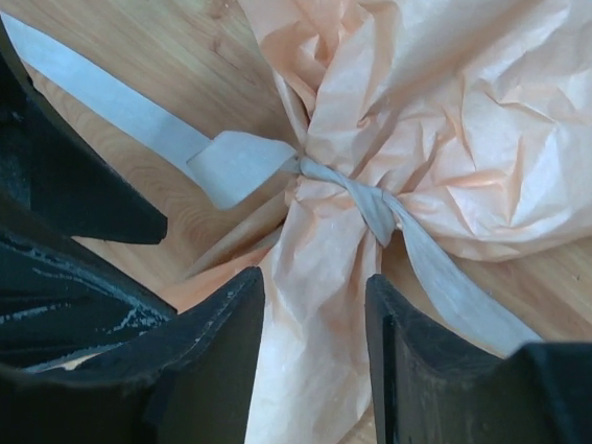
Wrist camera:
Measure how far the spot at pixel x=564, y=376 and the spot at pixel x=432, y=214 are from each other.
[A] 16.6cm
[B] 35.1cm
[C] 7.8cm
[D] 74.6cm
[A]
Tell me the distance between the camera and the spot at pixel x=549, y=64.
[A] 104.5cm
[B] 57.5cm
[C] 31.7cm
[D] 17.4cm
[D]
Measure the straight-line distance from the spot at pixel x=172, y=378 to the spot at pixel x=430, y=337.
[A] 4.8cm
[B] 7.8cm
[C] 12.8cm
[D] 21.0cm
[A]
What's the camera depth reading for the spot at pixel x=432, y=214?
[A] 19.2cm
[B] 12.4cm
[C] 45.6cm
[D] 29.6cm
[A]
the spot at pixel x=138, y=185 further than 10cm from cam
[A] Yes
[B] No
[A]
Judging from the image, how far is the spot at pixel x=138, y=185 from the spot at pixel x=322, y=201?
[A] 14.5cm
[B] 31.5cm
[A]
